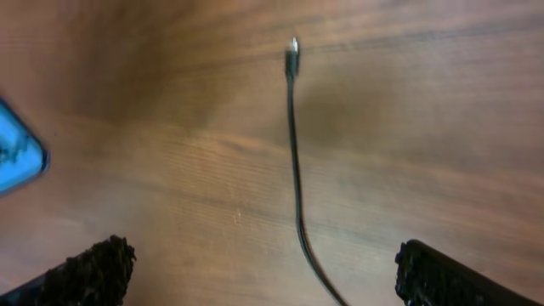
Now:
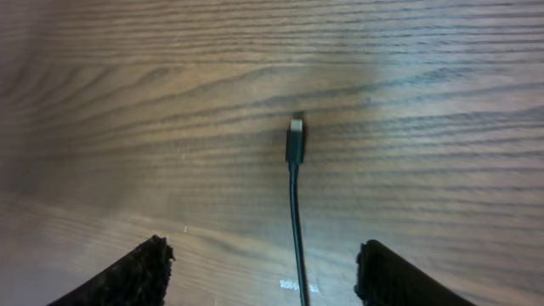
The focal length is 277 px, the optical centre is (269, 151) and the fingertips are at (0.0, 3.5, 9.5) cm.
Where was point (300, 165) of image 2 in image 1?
[295, 78]
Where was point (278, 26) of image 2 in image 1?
out of view
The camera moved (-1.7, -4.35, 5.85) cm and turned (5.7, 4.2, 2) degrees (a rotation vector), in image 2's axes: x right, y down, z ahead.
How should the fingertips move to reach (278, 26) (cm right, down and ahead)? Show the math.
Match in image 1: out of view, so can't triangulate
Estimated depth ≈ 17.0 cm
Right of the camera = (x − centre x) × depth / focal length = (278 − 269) × 17.0 / 277 = 0.6 cm
Down from the camera = (y − centre y) × depth / focal length = (26 − 151) × 17.0 / 277 = -7.7 cm
Offset = (right, down, depth) − fingertips = (0.6, -7.7, 17.0) − (0.0, 3.5, 9.5) = (0.6, -11.2, 7.5) cm
Between the fingers? no
